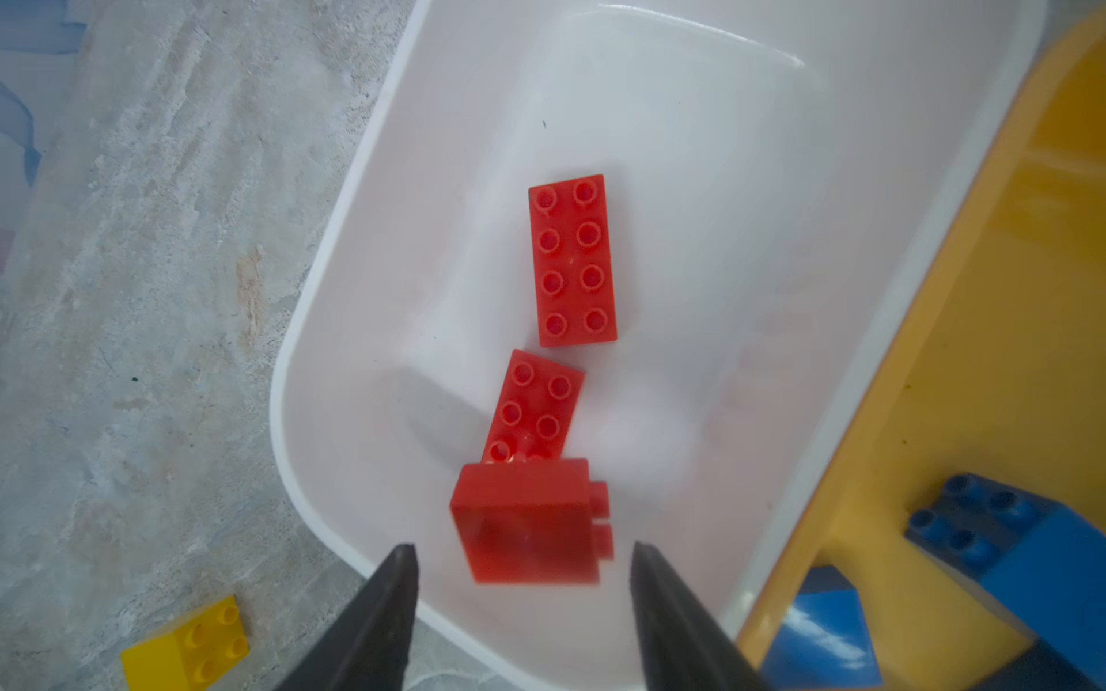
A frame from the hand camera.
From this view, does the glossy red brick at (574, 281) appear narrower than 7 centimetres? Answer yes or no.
Yes
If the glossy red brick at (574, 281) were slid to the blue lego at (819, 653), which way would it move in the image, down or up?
down
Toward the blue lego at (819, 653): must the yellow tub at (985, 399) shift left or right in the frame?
left
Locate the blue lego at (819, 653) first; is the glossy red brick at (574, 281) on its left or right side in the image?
left
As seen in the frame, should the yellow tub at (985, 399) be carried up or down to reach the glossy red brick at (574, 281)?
up
